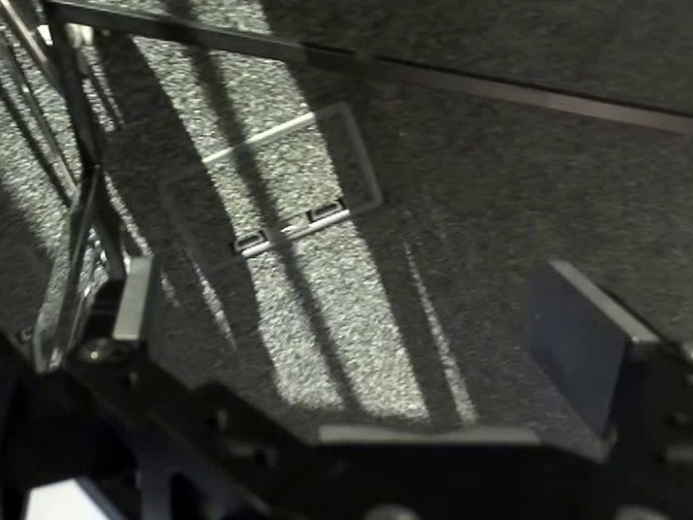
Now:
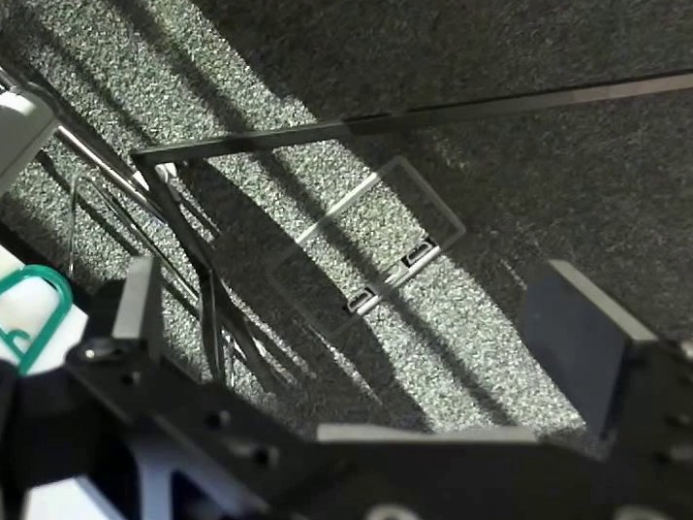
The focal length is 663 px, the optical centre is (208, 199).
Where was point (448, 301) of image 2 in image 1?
[337, 267]
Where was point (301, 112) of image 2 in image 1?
[257, 18]
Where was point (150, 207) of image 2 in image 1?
[49, 71]
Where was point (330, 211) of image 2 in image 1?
[251, 139]
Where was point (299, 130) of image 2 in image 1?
[248, 38]
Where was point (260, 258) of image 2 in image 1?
[158, 167]
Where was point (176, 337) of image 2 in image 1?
[41, 224]
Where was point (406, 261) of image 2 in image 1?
[310, 215]
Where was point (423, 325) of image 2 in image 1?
[303, 284]
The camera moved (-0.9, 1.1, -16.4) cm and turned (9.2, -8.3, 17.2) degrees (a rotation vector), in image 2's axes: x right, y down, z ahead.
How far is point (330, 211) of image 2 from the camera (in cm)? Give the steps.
Same point in image 1: (251, 139)
Lens distortion: small
Without the rotation = (251, 139) rotated by (-9.2, 8.3, -17.2) degrees = (343, 219)
Shift in x = 343 - 330 = 13 px
Pixels from centre = 343 - 208 = 135 px
Depth = (focal length * move right - pixels from centre * move ahead) / shift = (663 * (-0.9) - 135 * (-16.4)) / 13 = (-596.7 - (-2214)) / 13 = 1617.3 / 13 = 124.4 cm
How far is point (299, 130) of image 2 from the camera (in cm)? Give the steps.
Same point in image 1: (248, 38)
Lens distortion: small
Without the rotation = (248, 38) rotated by (-9.2, 8.3, -17.2) degrees = (309, 126)
Shift in x = 309 - 299 = 10 px
Pixels from centre = 309 - 208 = 101 px
Depth = (focal length * move right - pixels from centre * move ahead) / shift = (663 * (-0.9) - 101 * (-16.4)) / 10 = (-596.7 - (-1656.4)) / 10 = 1059.7 / 10 = 106.0 cm
